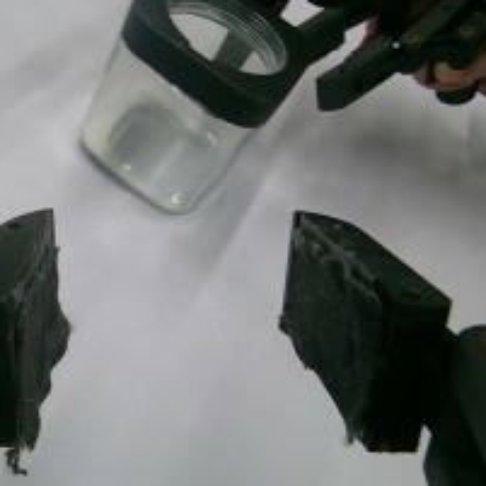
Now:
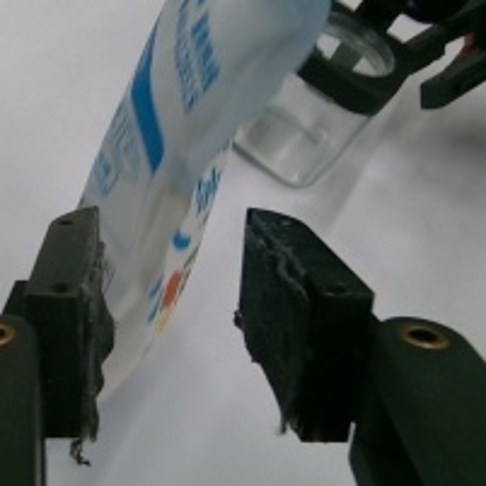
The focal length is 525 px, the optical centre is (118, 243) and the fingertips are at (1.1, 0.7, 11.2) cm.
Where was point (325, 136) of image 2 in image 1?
[214, 141]
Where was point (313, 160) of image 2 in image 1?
[198, 176]
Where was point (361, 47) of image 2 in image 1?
[248, 36]
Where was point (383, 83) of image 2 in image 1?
[275, 82]
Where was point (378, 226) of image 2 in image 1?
[275, 252]
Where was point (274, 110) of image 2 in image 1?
[156, 110]
